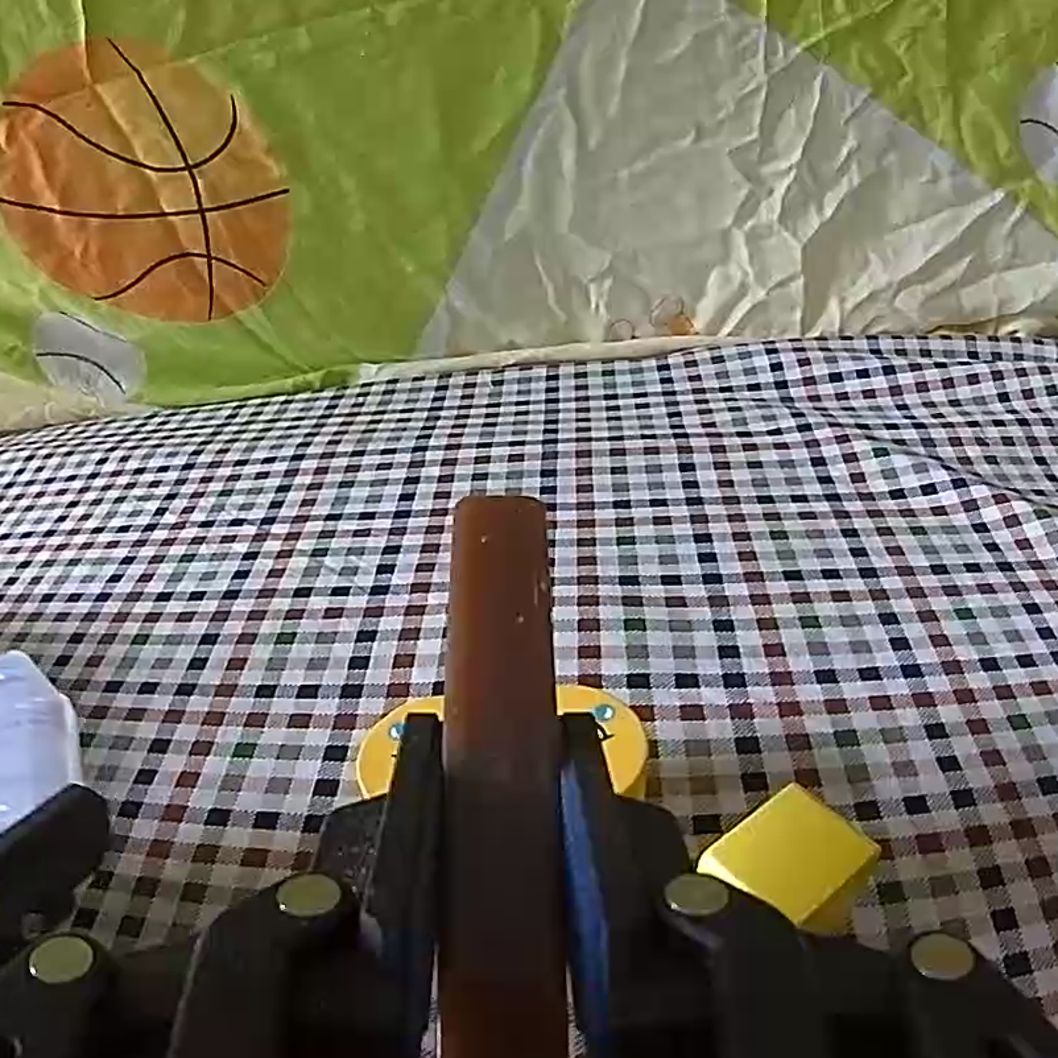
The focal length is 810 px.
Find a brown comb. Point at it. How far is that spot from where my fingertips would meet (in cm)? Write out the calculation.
Where the fingertips would meet: at (497, 752), depth ≈ 12.9 cm
Brown comb: at (503, 677), depth ≈ 11.5 cm
Ahead = object depth - fingertip depth = 11.5 - 12.9 = -1.4 cm
Right of the fingertips ≈ 0.1 cm
Down from the fingertips ≈ -1.5 cm
Distance = √(ahead² + right² + down²) = √((-1.4)² + 0.1² + (-1.5)²) = 2.1 cm
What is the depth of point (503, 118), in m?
0.338
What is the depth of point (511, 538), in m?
0.132
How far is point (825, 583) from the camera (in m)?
0.251
